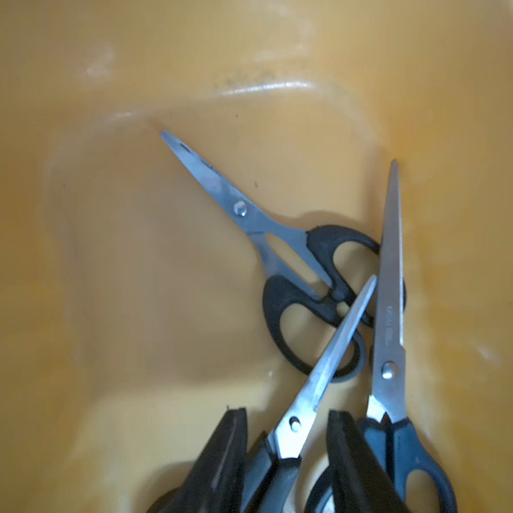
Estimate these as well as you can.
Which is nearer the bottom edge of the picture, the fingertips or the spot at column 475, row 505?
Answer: the spot at column 475, row 505
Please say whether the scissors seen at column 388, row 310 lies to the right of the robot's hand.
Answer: yes
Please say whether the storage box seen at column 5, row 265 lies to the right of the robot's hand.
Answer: no
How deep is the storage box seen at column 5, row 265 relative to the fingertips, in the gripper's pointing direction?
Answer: 1.9 cm
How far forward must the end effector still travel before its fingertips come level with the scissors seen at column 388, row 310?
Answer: 3.4 cm
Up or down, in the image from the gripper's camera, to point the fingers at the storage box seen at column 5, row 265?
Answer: up
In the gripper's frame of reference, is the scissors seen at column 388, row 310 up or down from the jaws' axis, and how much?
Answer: up: 1.8 cm
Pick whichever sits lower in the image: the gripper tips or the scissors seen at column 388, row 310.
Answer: the gripper tips
